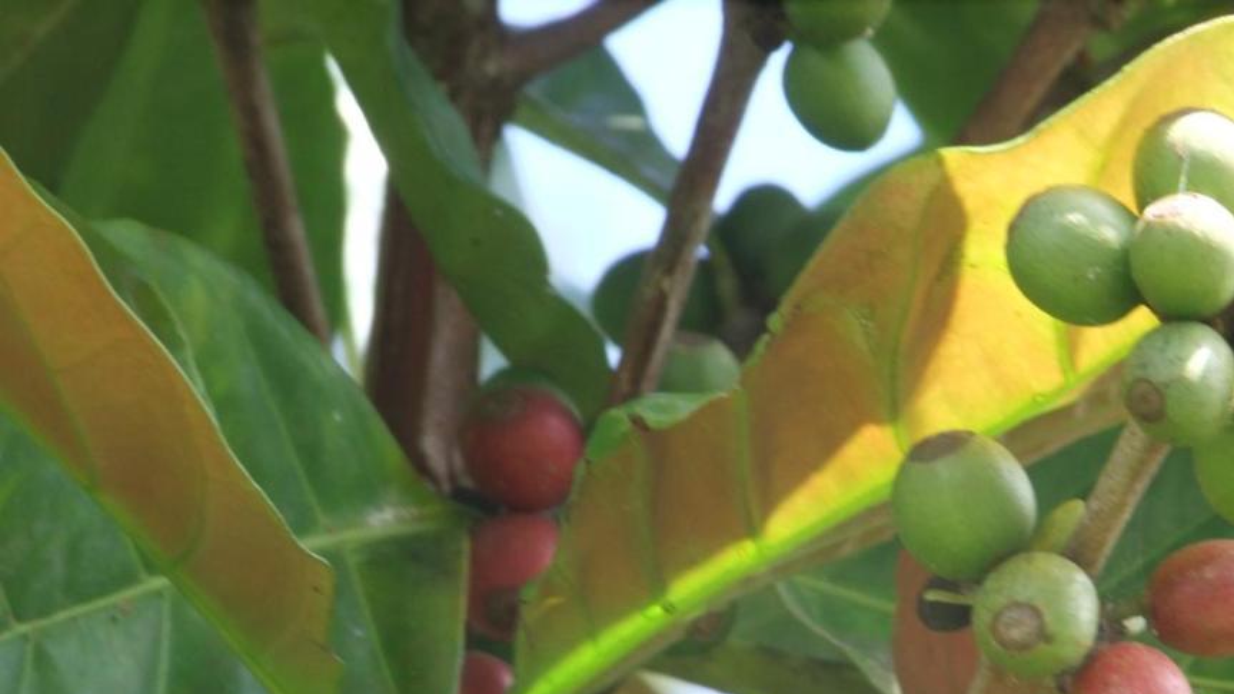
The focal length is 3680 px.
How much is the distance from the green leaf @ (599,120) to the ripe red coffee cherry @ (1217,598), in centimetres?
25.0

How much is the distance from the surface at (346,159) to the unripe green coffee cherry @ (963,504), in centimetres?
28.5

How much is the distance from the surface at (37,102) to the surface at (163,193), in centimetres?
4.1

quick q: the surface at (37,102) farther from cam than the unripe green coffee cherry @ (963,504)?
yes

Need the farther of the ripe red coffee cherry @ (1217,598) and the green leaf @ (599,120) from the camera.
green leaf

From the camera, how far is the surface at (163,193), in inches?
23.5

